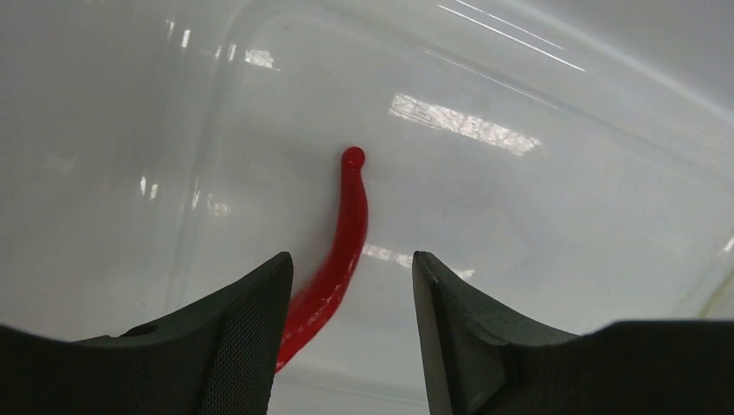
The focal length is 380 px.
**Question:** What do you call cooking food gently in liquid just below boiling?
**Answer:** Simmering

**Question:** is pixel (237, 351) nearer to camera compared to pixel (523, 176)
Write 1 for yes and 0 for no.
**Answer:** 1

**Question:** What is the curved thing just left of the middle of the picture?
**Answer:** A red chili pepper

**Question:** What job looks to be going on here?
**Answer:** Picking something up from a container

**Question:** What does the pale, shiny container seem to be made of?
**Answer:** Plastic

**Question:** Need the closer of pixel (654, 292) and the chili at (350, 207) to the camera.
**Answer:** the chili at (350, 207)

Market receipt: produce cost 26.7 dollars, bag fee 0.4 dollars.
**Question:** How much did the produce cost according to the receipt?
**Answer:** The produce cost 26.7 dollars.

